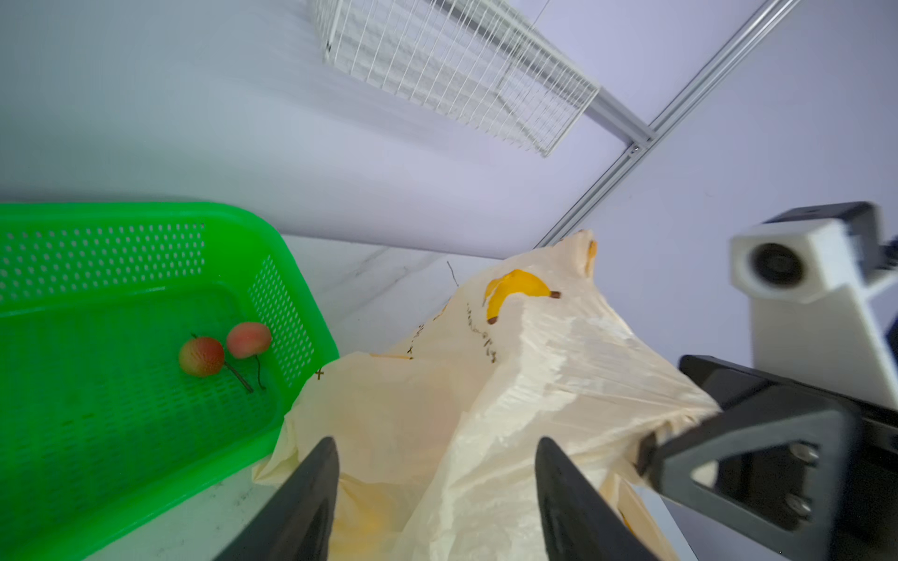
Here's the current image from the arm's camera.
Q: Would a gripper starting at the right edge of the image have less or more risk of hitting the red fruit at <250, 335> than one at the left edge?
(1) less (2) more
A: 1
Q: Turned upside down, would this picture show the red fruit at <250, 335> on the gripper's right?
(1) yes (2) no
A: 1
